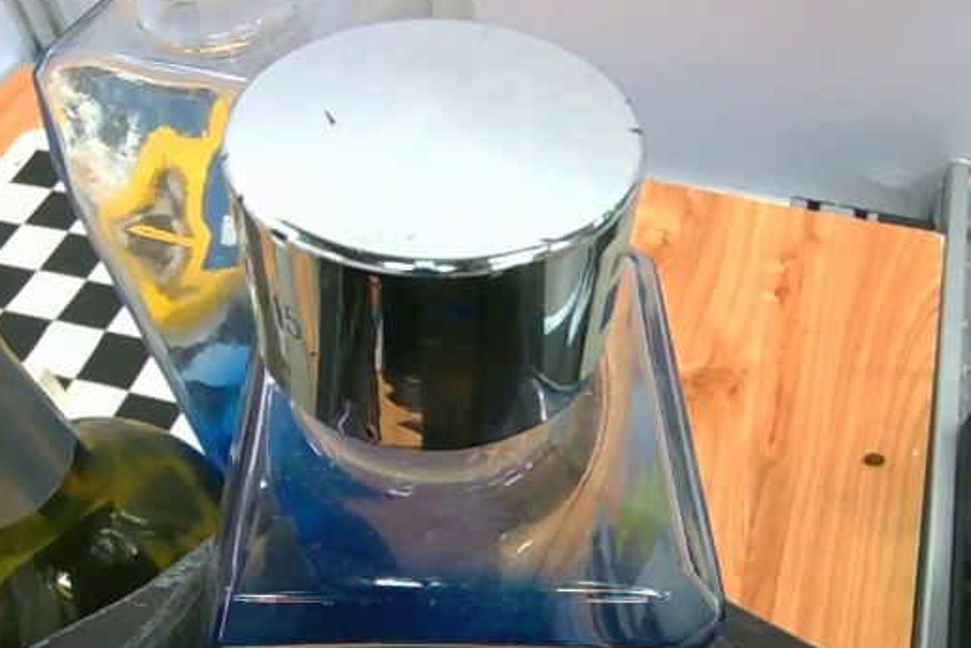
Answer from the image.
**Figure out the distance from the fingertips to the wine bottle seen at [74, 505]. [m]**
0.069 m

